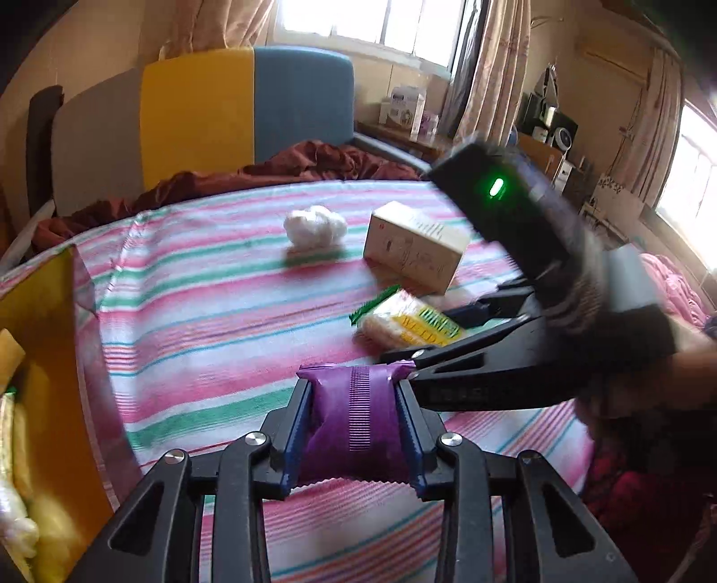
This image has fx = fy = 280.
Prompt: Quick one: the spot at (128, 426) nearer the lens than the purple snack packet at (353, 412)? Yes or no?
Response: No

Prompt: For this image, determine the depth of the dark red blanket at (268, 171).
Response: 50.0cm

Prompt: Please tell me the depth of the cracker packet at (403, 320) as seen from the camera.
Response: 19.5cm

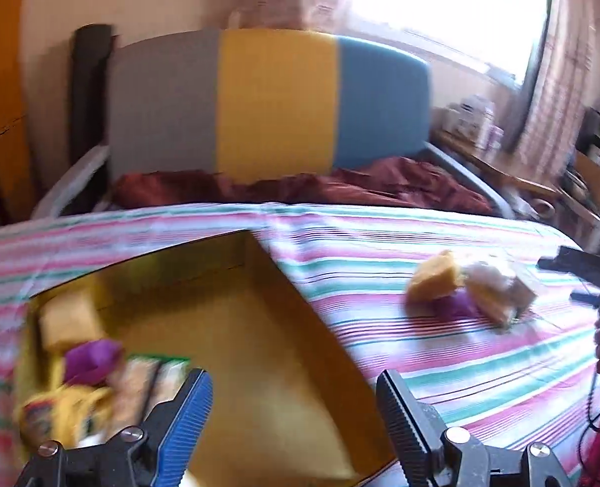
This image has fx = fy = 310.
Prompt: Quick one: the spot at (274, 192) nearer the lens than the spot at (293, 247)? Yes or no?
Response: No

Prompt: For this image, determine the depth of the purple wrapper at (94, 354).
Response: 20.4cm

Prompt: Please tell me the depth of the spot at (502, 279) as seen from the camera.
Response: 34.2cm

